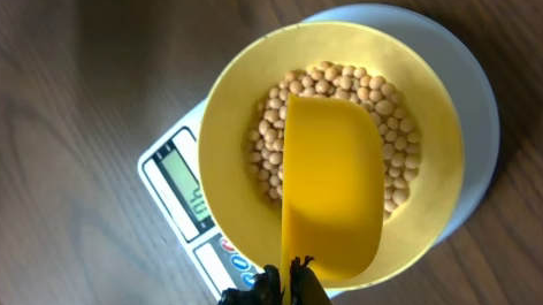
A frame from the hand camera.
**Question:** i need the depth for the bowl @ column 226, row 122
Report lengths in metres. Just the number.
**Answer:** 0.189

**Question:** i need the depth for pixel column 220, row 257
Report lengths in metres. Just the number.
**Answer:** 0.258

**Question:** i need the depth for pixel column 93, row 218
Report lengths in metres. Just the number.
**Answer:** 0.314

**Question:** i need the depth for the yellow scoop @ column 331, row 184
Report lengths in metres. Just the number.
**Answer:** 0.110

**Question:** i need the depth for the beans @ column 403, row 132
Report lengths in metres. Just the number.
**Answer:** 0.188

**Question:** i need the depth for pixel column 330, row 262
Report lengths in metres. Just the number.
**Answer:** 0.110

